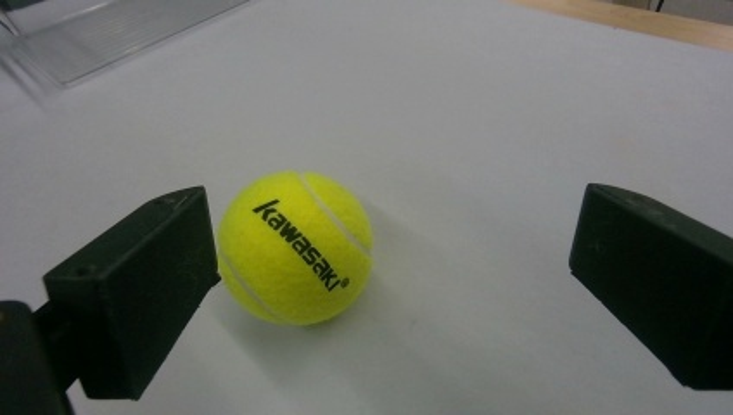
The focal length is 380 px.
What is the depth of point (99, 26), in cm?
42.3
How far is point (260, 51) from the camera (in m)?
0.358
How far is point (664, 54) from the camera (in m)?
0.293
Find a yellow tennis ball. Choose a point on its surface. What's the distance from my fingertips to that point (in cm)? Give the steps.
Where the fingertips would meet: pixel (395, 229), depth ≈ 11.2 cm
Yellow tennis ball: pixel (294, 229), depth ≈ 13.5 cm
Forward = object depth - fingertip depth = 13.5 - 11.2 = 2.3 cm
Right of the fingertips ≈ -3.4 cm
Down from the fingertips ≈ 0.1 cm
Distance = sqrt(forward^2 + right^2 + down^2) = sqrt(2.3^2 + (-3.4)^2 + 0.1^2) = 4.1 cm
